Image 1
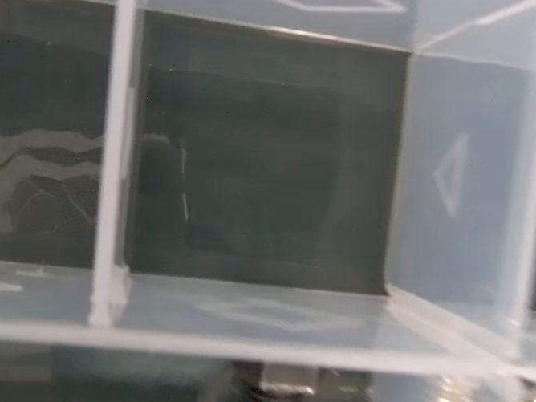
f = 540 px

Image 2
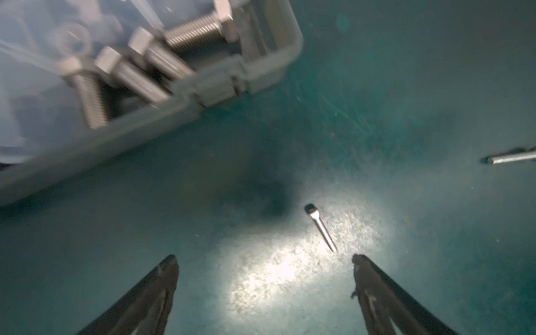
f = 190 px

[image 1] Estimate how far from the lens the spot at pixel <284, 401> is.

12.8 cm

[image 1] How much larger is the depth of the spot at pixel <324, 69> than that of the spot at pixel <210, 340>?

5.7 cm

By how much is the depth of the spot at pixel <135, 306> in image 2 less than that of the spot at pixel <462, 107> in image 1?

5.9 cm

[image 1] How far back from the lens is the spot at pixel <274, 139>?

14.3 cm

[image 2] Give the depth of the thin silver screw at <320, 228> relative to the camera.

14.6 cm

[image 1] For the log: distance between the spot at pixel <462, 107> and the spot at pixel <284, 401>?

7.4 cm

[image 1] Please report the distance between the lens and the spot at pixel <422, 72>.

14.4 cm

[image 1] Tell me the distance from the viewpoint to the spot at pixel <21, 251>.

13.2 cm

